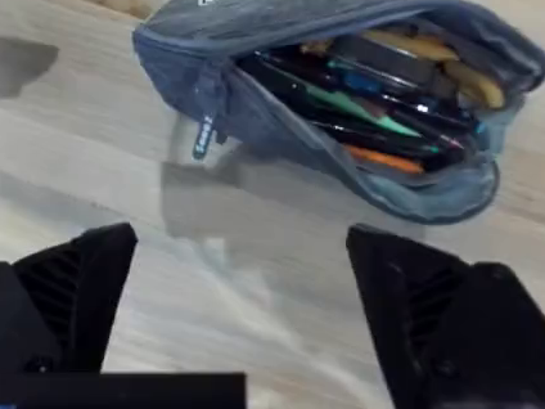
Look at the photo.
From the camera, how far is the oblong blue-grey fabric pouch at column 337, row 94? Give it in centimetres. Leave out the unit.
29.9
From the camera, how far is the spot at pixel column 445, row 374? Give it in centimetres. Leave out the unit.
11.3
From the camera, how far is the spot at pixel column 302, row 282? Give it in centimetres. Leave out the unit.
36.1
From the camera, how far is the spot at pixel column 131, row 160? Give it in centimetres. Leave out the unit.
34.0
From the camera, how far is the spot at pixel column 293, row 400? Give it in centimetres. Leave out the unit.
38.6
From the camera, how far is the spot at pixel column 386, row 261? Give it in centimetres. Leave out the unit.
16.5
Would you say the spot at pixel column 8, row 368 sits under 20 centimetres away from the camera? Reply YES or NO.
YES
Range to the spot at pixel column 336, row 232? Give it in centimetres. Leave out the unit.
35.1
